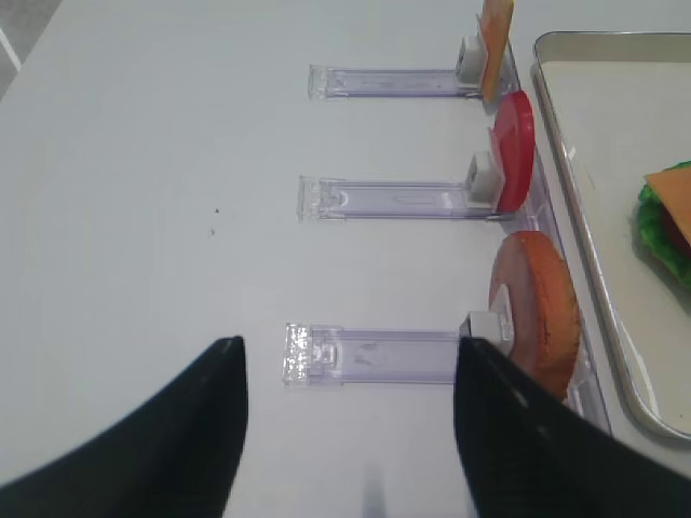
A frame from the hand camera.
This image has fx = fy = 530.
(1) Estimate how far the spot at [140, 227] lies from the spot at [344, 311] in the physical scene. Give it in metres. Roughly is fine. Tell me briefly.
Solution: Between the spot at [344, 311] and the spot at [140, 227], the distance is 0.17 m.
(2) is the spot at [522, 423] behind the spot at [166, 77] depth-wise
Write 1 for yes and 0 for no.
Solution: 0
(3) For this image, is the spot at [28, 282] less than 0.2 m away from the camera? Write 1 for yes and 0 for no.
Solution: 0
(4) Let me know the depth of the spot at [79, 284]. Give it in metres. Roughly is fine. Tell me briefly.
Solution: Along the camera's viewing axis, the spot at [79, 284] is 0.36 m out.
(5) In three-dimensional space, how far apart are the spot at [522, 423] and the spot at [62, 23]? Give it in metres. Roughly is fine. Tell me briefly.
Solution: Between the spot at [522, 423] and the spot at [62, 23], the distance is 0.62 m.
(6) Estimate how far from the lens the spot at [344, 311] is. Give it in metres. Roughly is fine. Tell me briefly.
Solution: In this image, the depth of the spot at [344, 311] is roughly 0.35 m.
